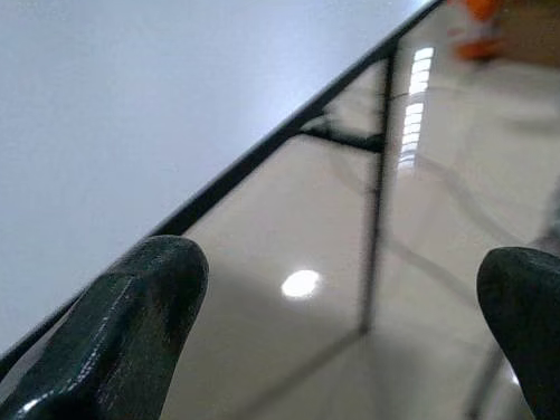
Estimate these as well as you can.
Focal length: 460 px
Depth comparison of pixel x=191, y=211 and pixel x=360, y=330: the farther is pixel x=360, y=330.
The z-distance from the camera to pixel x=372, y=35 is 44 cm.
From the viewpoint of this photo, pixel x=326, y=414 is 86 cm away.
